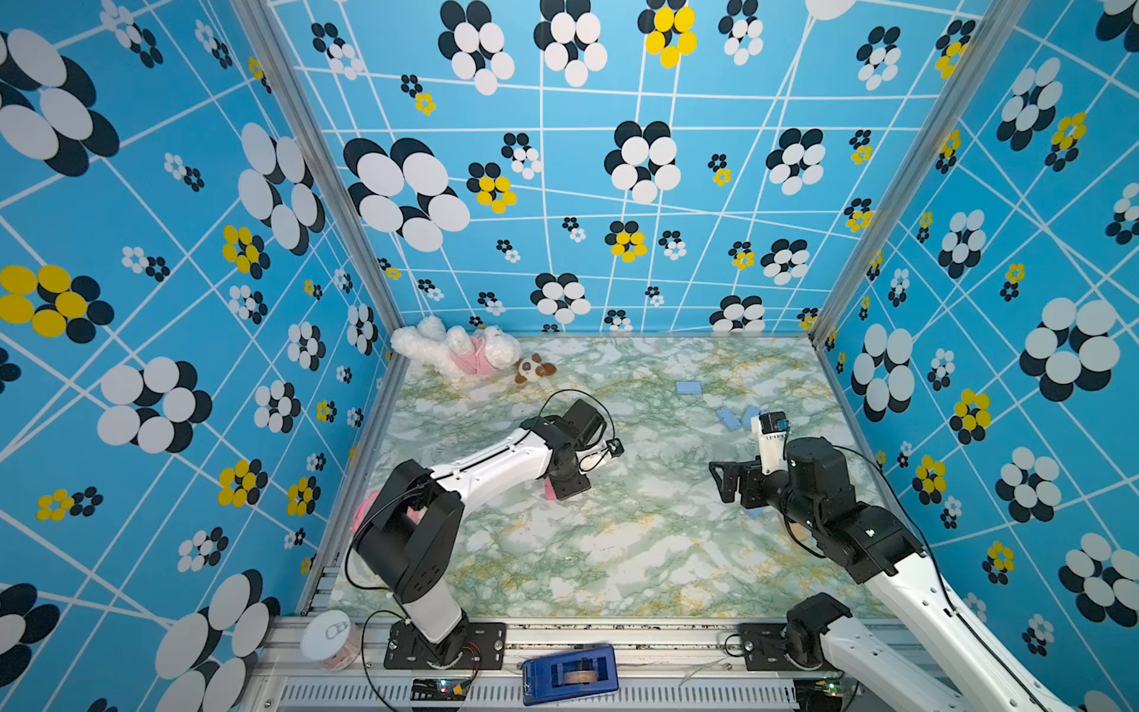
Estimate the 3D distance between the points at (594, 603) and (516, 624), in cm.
14.4
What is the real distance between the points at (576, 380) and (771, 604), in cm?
63.5
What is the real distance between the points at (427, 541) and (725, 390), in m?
0.85
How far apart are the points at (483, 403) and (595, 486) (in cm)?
35.4
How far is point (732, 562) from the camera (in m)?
0.84
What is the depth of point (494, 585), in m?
0.82
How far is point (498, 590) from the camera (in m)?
0.81
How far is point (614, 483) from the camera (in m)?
0.95
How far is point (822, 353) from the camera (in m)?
1.25
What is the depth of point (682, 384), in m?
1.11
